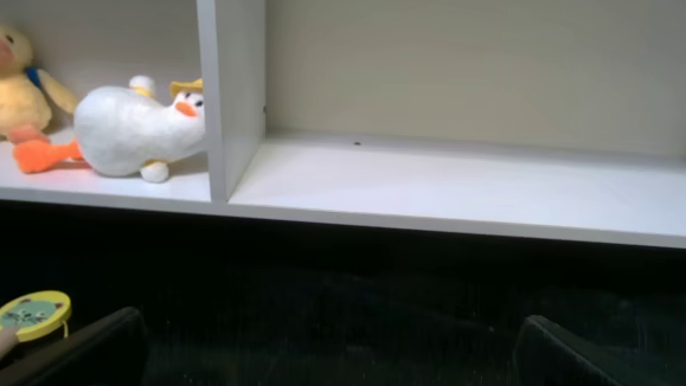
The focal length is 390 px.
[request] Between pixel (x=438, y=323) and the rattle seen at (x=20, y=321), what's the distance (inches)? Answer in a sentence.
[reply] The estimated distance from the rattle seen at (x=20, y=321) to pixel (x=438, y=323) is 12.6 in.
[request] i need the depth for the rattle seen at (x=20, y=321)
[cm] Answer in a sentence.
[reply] From where the picture was taken, the rattle seen at (x=20, y=321) is about 27.4 cm away.
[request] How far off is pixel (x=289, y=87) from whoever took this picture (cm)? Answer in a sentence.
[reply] The distance from the camera to pixel (x=289, y=87) is 45.6 cm.
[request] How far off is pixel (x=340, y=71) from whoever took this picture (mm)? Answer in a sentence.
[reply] The camera sees pixel (x=340, y=71) at a depth of 449 mm.
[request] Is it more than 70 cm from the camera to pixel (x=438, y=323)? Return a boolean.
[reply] false
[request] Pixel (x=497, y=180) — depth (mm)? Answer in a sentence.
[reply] Along the camera's viewing axis, pixel (x=497, y=180) is 393 mm out.
